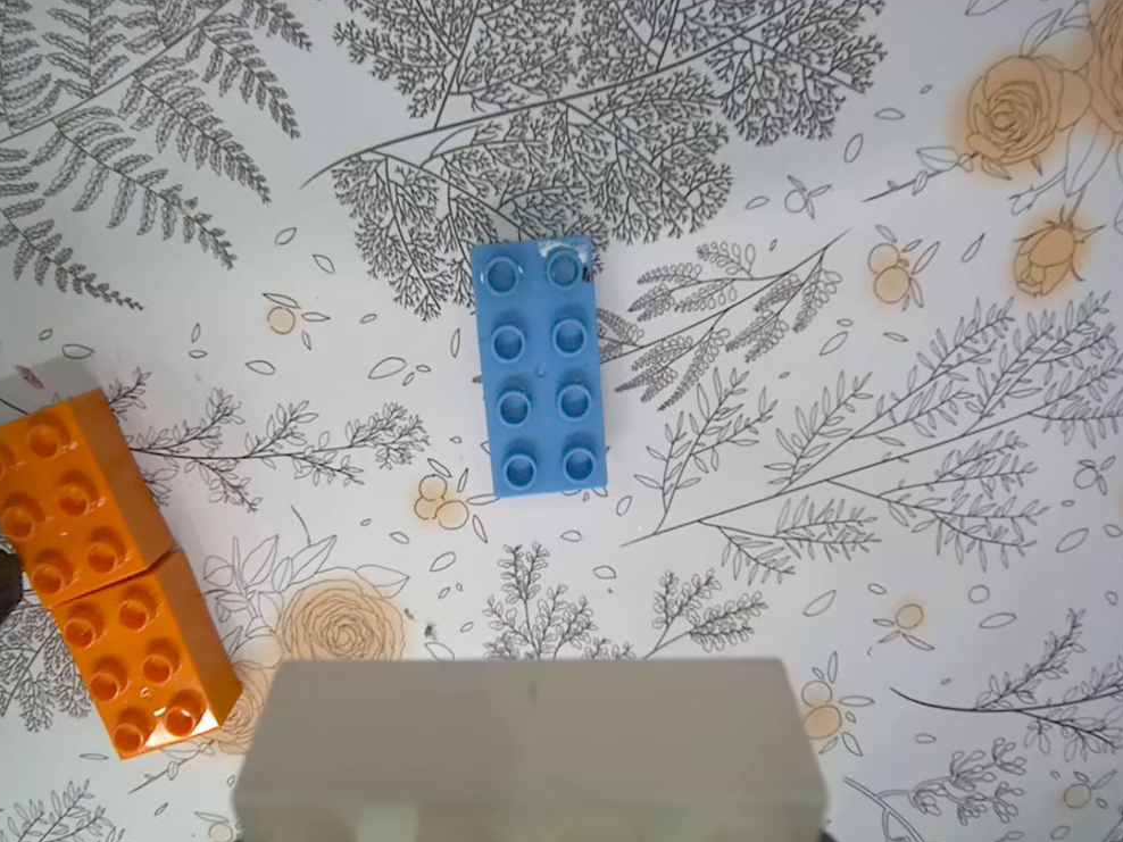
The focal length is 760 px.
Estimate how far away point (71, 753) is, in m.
0.24
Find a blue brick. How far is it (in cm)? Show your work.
Pixel: (535, 276)
Edges: (482, 372), (598, 362)
Size in the image = sqrt((598 - 482)^2 + (372 - 362)^2) = 116 px
Real size: about 3.1 cm
Depth = focal length * real size / size in the image = 760 * 3.1 / 116 = 20.3 cm
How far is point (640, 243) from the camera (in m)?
0.21
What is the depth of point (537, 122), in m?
0.21
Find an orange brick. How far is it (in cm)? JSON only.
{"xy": [58, 475], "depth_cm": 20.3}
